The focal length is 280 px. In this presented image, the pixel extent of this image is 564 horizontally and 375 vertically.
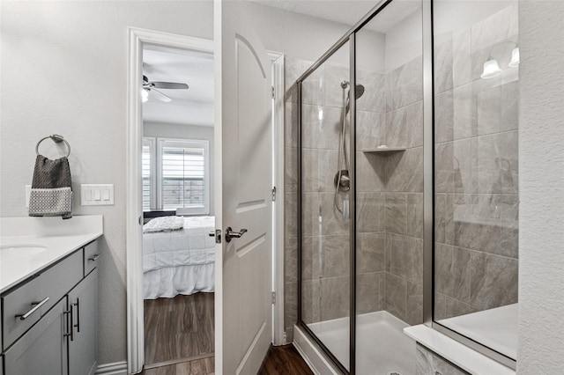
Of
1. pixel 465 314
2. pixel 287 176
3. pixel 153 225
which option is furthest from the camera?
pixel 153 225

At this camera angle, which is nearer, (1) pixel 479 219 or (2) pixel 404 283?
(1) pixel 479 219

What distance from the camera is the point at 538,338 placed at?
1.62 ft

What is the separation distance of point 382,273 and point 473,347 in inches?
36.0

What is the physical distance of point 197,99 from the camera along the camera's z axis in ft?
14.5

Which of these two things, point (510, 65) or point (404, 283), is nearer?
point (510, 65)

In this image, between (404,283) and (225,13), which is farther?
(404,283)

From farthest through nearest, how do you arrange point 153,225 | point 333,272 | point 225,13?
point 153,225, point 333,272, point 225,13

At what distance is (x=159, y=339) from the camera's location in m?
2.11

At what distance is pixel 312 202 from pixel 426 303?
3.40 feet

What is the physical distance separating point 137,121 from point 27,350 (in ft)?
4.09

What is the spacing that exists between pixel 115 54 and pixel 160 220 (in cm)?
244

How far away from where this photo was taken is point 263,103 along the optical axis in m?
1.77

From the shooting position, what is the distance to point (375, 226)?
161cm

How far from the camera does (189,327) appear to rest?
2305 millimetres

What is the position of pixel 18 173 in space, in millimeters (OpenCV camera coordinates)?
(-1468, -76, 1584)

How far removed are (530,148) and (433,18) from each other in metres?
0.79

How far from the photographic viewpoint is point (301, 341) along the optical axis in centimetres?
193

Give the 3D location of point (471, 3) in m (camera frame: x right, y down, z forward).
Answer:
(0.77, -0.75, 1.16)

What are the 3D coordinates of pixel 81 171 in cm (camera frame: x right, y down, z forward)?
(-119, -10, 169)

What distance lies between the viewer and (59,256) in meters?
1.15

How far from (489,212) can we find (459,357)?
52cm

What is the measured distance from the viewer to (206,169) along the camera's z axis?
6.11 metres
